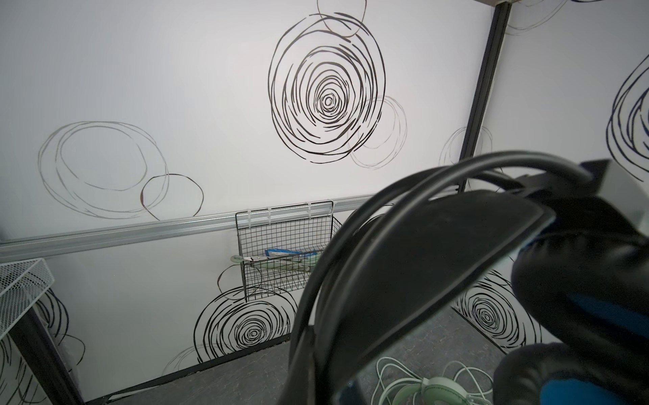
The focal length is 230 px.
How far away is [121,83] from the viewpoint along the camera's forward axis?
0.418 m

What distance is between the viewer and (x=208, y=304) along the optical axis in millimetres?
647

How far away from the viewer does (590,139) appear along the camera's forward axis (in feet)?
1.774

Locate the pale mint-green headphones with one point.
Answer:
[431,385]

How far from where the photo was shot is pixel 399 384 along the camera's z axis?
2.044ft

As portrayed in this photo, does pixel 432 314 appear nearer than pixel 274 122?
Yes

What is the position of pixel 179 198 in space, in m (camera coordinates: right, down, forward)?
(-0.329, -0.015, 0.524)

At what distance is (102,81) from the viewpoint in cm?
40.8

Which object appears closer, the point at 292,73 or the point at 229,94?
the point at 229,94

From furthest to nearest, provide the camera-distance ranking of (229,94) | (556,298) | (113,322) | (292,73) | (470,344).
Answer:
(470,344), (113,322), (292,73), (229,94), (556,298)

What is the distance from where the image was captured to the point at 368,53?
1.870ft

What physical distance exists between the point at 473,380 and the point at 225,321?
730 mm

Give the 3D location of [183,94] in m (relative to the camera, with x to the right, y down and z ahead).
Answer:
(-0.282, -0.211, 0.458)

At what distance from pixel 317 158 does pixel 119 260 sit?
1.710 ft

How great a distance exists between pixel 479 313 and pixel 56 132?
124.8 centimetres

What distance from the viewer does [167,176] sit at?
1.634 feet

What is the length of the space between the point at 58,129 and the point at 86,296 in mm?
351

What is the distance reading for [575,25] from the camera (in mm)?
547
